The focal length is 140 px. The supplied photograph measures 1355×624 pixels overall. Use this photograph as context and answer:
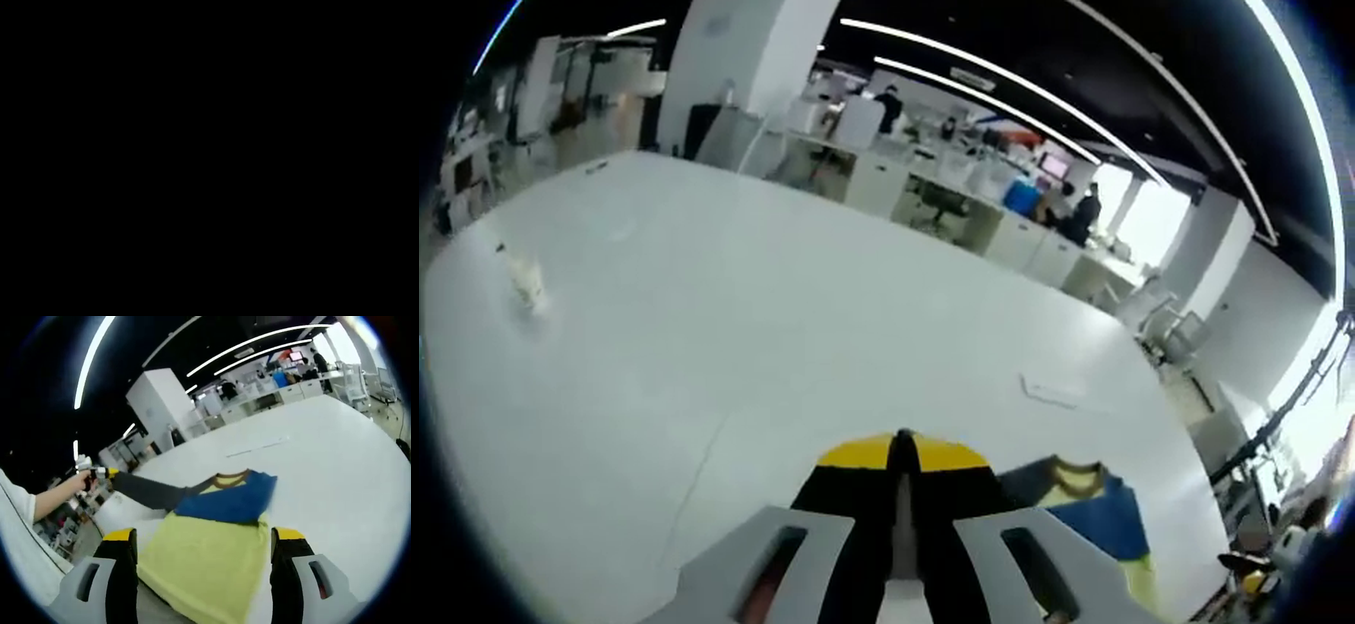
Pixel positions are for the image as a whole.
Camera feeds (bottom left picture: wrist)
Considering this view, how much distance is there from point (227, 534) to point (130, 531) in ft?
0.764

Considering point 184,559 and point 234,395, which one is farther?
point 234,395

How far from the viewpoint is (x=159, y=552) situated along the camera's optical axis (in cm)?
32.1

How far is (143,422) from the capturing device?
328.9cm

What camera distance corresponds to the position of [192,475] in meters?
0.648

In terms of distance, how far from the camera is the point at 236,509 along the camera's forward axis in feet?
1.046

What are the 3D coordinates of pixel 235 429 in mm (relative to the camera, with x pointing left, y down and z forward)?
(-231, -281, 904)

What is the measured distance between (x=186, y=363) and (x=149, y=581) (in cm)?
506.0

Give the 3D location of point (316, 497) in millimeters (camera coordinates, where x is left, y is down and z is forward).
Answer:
(-241, 57, 209)

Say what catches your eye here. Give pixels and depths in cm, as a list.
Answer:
- garment [212, 540]: 28.1 cm
- dark grey sleeve [144, 492]: 47.8 cm

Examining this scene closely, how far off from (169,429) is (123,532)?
10.118ft

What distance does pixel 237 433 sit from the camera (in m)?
0.820

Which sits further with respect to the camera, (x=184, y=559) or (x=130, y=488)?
(x=130, y=488)

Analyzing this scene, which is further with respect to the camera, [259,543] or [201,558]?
[201,558]

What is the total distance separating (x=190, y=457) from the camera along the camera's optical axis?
888 mm

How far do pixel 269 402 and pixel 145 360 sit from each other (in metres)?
3.104

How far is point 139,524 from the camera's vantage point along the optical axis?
1.694 ft

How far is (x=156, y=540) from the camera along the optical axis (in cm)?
37.3
